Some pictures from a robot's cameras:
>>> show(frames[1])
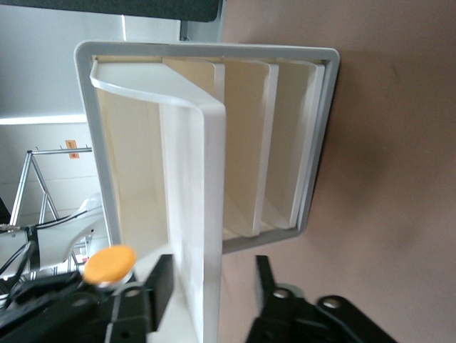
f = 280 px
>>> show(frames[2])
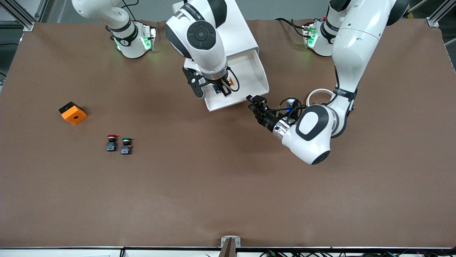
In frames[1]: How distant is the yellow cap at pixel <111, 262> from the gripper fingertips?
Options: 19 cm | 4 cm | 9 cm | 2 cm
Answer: 9 cm
